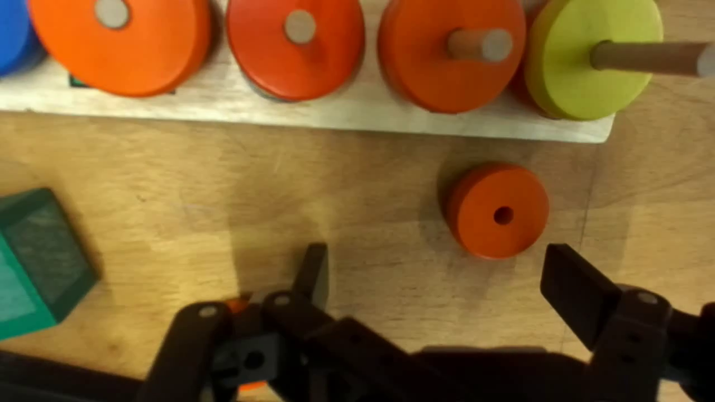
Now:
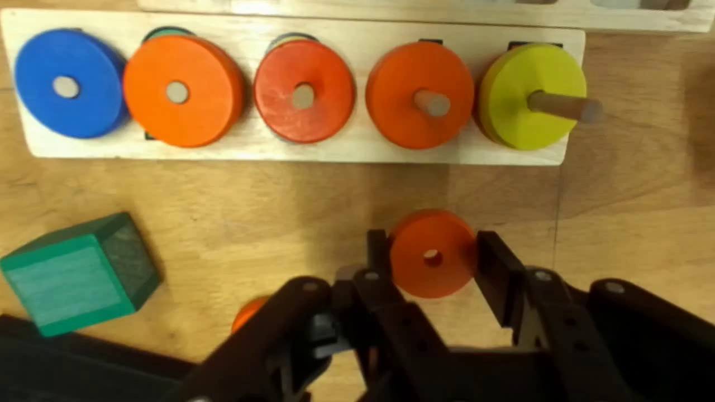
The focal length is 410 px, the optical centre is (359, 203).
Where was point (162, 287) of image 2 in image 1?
[99, 287]
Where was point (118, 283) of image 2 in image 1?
[31, 285]
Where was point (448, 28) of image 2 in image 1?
out of view
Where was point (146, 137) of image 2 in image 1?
[71, 83]
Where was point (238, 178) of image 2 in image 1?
[202, 148]
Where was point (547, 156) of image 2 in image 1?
[591, 131]
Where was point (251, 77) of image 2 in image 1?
[223, 4]
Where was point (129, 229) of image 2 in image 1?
[50, 212]
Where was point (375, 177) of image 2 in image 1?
[378, 152]
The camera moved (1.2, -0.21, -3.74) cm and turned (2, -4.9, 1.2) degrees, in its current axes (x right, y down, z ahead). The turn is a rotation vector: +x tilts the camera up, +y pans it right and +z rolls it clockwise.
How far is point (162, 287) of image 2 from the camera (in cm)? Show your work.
Match in image 1: (99, 287)
Lens distortion: small
Corrected for the turn = (99, 287) rotated by (-2, 4.9, -1.2) degrees = (146, 302)
Disparity in x = 146 - 162 = -16 px
Pixels from centre = 146 - 359 = -213 px
Depth = (focal length * move right - pixels from centre * move ahead) / disparity = (410 * 1.2 - (-213) * (-3.74)) / (-16) = (492 - 796.62) / (-16) = -304.62 / (-16) = 19.0 cm
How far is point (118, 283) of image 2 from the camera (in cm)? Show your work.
Match in image 1: (31, 285)
Lens distortion: small
Corrected for the turn = (31, 285) rotated by (-2, 4.9, -1.2) degrees = (85, 301)
Disparity in x = 85 - 118 = -33 px
Pixels from centre = 85 - 359 = -274 px
Depth = (focal length * move right - pixels from centre * move ahead) / disparity = (410 * 1.2 - (-274) * (-3.74)) / (-33) = (492 - 1024.76) / (-33) = -532.76 / (-33) = 16.1 cm
